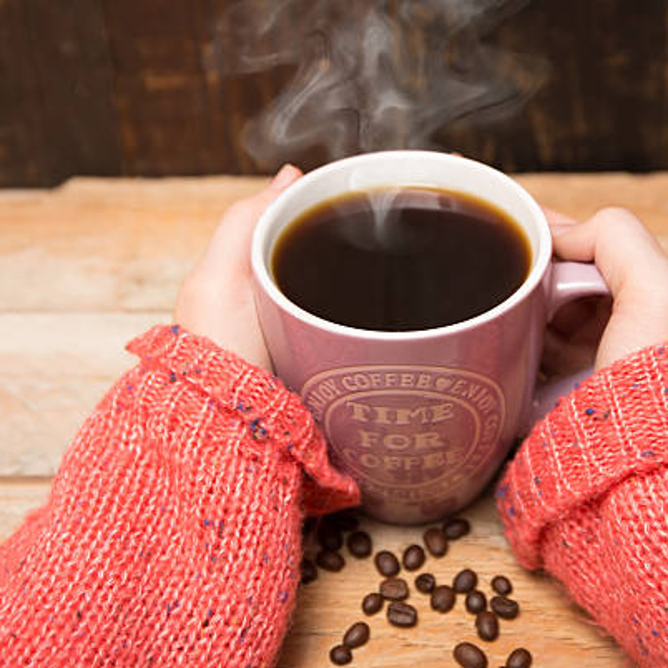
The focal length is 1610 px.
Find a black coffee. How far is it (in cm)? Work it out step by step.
Location: (401, 258)
Edge pixels: (271, 265), (527, 255)
Span in the image = √((527 − 271)² + (265 − 255)²) = 256 px
Physical span ≈ 7.7 cm
Depth = focal length × physical span ÷ span in the image = 1610 × 7.7 ÷ 256 = 48.4 cm
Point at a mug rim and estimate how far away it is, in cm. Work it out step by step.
Location: (383, 334)
Edge pixels: (250, 255), (549, 241)
Span in the image = √((549 − 250)² + (255 − 241)²) = 299 px
Physical span ≈ 8.6 cm
Depth = focal length × physical span ÷ span in the image = 1610 × 8.6 ÷ 299 = 46.3 cm
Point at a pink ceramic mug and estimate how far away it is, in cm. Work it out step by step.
Location: (424, 374)
Edge pixels: (404, 152), (427, 520)
Span in the image = √((427 − 404)² + (520 − 152)²) = 369 px
Physical span ≈ 10.7 cm
Depth = focal length × physical span ÷ span in the image = 1610 × 10.7 ÷ 369 = 46.7 cm
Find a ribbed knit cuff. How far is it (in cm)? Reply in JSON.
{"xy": [633, 431], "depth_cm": 45.6}
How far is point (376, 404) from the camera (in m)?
0.458
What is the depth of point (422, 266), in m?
0.482
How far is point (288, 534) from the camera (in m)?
0.470
